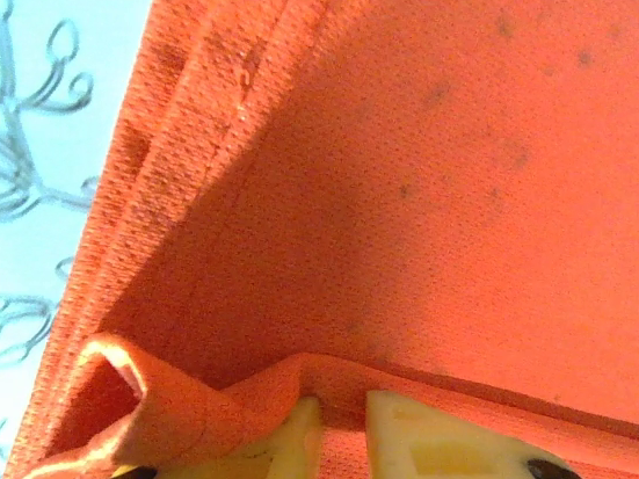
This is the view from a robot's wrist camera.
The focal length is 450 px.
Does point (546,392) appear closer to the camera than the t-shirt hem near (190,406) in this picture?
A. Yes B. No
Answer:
B.
